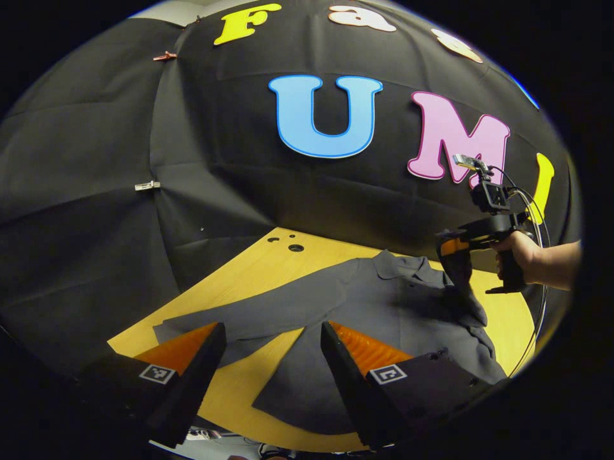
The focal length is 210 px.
**I want to know how far the collar near column 399, row 264 is from the camera. [metres] Answer in a sentence.**
The picture puts the collar near column 399, row 264 at a depth of 0.609m.

**I want to know how far the grey collared shirt near column 377, row 306 is from the camera. [metres] Answer in a sentence.**
The picture puts the grey collared shirt near column 377, row 306 at a depth of 0.438m.

**I want to know how far the yellow wooden table near column 255, row 268 is from the camera. [metres] Answer in a sentence.**
The picture puts the yellow wooden table near column 255, row 268 at a depth of 0.539m.

